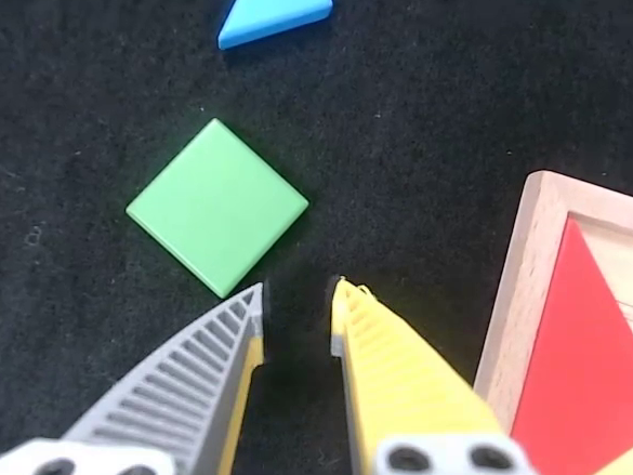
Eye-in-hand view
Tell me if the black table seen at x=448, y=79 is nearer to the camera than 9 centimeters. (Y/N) N
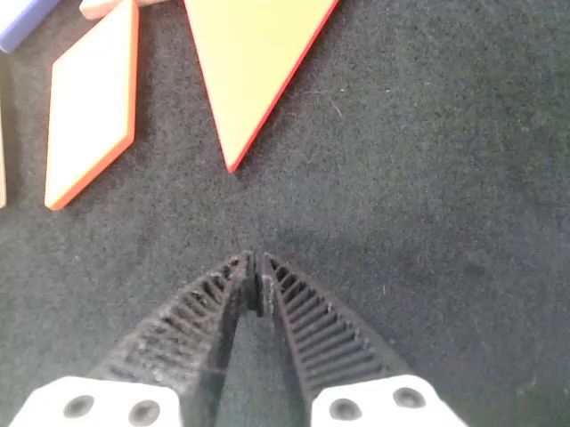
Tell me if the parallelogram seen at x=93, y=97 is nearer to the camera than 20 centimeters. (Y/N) Y
